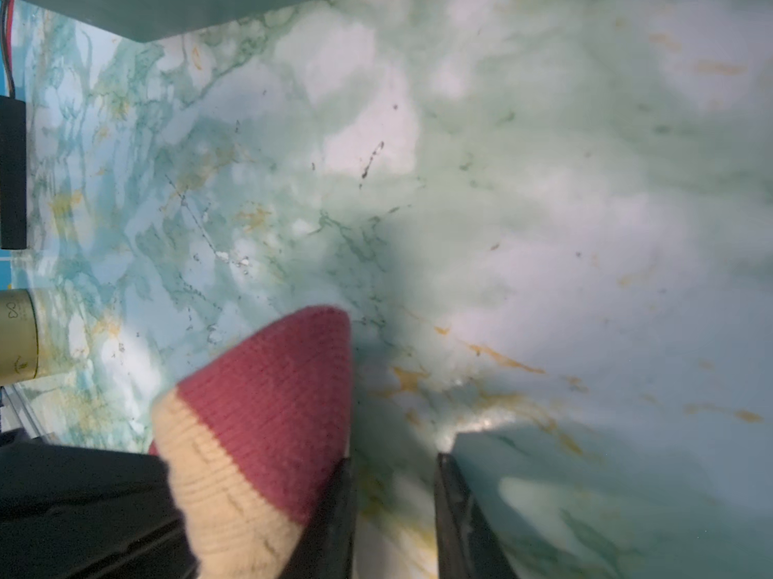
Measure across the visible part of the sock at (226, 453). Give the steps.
Real span ~ 4.4 cm
Opposite edges: (161, 456), (346, 449)
Span in pixels = sqrt((346 - 161)**2 + (456 - 449)**2) = 185 px
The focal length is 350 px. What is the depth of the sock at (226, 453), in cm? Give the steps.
Distance from the camera = focal length * real span / span in pixels = 350 * 4.4 / 185 = 8.3 cm
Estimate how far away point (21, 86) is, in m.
0.351
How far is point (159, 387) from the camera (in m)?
0.204
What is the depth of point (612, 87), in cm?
7.1
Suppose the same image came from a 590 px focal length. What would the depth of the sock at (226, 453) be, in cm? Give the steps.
Distance from the camera = focal length * real span / span in pixels = 590 * 4.4 / 185 = 14.0 cm
